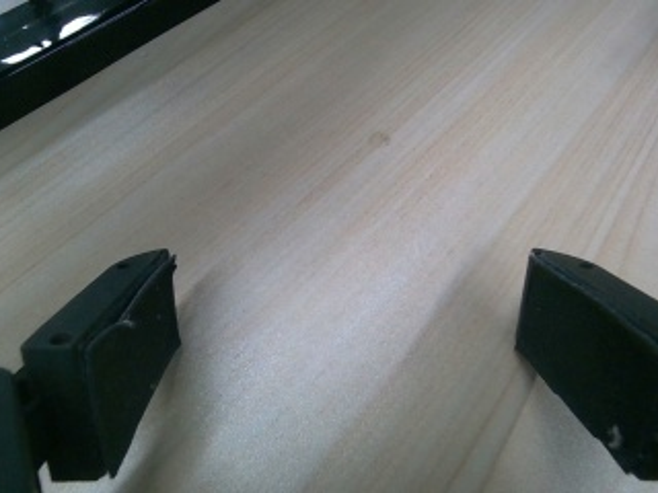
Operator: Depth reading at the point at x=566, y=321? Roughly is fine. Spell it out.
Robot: Seventy-five millimetres.
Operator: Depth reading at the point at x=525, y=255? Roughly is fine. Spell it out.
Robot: One hundred sixteen millimetres.
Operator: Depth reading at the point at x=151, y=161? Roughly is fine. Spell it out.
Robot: One hundred twenty-four millimetres.
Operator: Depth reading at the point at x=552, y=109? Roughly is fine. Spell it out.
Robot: One hundred forty-two millimetres.
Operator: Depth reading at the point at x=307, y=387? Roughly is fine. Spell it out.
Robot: Ninety-eight millimetres.
